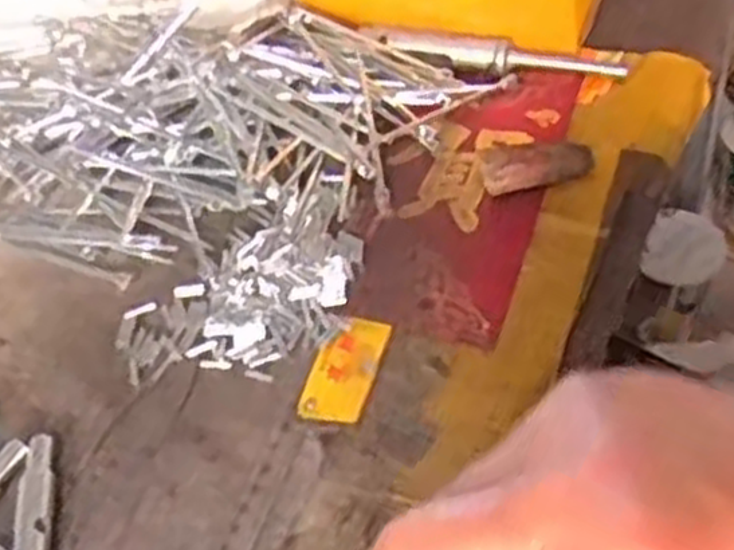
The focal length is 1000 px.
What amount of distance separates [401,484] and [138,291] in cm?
14.8

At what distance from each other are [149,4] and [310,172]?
175 mm

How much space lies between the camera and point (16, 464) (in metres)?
0.383

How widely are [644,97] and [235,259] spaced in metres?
0.201

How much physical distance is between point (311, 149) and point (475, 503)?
25.1cm

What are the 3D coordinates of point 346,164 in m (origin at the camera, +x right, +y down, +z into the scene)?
(-0.009, -0.051, 0.453)

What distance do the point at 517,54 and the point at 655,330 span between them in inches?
23.55

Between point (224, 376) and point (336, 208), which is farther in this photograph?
point (336, 208)

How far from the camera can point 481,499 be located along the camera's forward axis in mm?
245

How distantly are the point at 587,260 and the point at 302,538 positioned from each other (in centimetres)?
15.6

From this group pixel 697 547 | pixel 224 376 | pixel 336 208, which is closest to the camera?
pixel 697 547

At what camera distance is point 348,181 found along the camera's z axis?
450mm

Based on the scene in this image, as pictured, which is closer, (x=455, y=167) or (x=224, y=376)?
(x=224, y=376)

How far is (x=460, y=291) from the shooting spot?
404mm

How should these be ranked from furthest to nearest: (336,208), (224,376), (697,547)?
(336,208)
(224,376)
(697,547)

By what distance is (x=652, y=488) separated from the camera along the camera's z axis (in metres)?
0.236

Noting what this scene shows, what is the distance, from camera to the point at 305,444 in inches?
14.74

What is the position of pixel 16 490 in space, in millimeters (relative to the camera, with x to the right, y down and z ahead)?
(-123, 74, 377)

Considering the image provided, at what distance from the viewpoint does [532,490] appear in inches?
9.57

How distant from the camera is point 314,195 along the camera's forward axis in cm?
45.2

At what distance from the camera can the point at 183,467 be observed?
378 mm

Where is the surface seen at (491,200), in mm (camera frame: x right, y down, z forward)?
(54, -32, 427)
